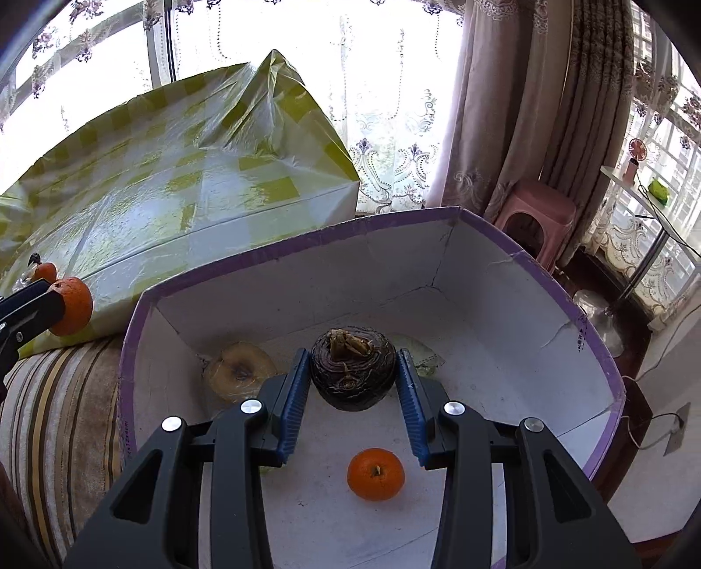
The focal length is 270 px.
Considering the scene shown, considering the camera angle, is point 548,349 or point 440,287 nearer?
point 548,349

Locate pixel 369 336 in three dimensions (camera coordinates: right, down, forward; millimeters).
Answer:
(7, 20, 117)

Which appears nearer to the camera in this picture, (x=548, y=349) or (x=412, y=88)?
(x=548, y=349)

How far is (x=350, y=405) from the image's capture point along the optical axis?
0.107 m

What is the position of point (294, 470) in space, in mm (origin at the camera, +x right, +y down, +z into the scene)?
(-49, 152, 187)

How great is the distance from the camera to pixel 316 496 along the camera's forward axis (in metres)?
0.173

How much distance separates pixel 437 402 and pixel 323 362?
0.166ft

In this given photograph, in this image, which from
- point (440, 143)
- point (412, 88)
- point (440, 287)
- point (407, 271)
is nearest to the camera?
point (407, 271)

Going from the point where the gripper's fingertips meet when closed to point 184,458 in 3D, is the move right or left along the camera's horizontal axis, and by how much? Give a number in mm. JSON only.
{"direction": "left", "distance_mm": 48}

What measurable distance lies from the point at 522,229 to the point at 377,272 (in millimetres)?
1212

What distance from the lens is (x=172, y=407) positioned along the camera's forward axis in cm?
16.3

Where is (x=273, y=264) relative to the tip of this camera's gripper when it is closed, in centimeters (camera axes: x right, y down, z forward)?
(-6.4, -5.7, 7.7)

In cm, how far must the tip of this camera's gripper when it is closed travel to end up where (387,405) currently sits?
12.7

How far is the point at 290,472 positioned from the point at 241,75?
712mm

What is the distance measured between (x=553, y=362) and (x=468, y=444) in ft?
0.667

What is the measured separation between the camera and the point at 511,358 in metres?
0.238

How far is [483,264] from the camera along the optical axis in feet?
0.810

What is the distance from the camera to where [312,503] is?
16.9 cm

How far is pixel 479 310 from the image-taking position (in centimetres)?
26.9

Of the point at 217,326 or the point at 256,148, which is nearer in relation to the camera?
the point at 217,326

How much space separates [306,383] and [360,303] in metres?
0.194

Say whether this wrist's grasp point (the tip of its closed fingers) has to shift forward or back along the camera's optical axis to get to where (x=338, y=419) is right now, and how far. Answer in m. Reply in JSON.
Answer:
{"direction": "forward", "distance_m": 0.092}

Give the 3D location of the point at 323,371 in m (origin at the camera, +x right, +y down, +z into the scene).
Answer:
(-0.012, 0.034, 0.110)

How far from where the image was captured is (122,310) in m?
0.165

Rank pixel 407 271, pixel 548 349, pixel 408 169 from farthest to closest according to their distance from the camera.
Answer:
pixel 408 169
pixel 407 271
pixel 548 349

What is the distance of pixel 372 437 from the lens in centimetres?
21.1

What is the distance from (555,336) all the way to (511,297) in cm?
6.0
